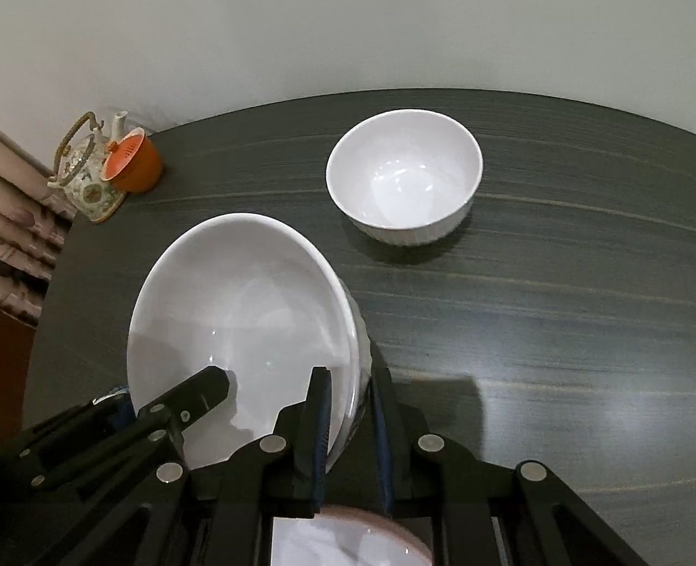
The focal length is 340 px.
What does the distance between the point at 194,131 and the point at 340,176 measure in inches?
12.22

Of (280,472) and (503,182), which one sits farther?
(503,182)

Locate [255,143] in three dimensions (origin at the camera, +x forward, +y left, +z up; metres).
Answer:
(0.350, 0.103, 0.156)

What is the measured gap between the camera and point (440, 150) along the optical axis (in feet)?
0.755

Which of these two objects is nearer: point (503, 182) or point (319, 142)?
point (503, 182)

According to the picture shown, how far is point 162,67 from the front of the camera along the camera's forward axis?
1.060 ft

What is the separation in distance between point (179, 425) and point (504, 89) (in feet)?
1.235

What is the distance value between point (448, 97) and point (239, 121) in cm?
25.3

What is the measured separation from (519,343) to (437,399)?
2.55 inches

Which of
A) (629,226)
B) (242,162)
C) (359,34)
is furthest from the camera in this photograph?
(242,162)

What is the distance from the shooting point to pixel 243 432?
0.150m

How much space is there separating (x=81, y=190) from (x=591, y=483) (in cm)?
61.4

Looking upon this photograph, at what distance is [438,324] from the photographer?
220 millimetres

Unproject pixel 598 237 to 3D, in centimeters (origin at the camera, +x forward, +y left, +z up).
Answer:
(20.4, -18.9, 3.5)

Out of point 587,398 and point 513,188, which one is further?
point 513,188

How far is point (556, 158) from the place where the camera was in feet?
0.778

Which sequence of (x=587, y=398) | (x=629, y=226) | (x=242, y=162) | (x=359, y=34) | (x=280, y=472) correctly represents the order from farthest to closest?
(x=242, y=162) → (x=359, y=34) → (x=629, y=226) → (x=587, y=398) → (x=280, y=472)

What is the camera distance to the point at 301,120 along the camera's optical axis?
34.1 cm

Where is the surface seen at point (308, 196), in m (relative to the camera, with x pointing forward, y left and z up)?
(0.295, 0.035, 0.077)

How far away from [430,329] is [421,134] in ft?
0.456

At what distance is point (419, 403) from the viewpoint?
0.204 m

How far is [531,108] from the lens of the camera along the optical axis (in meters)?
0.264

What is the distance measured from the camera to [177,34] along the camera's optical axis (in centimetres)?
27.5
